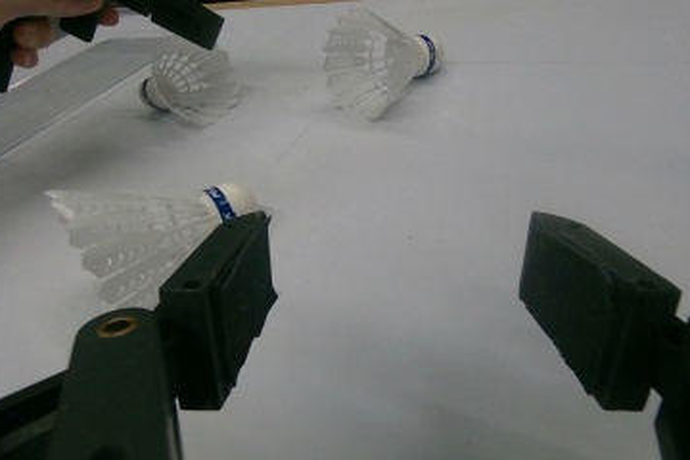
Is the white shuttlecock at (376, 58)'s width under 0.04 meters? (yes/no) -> No.
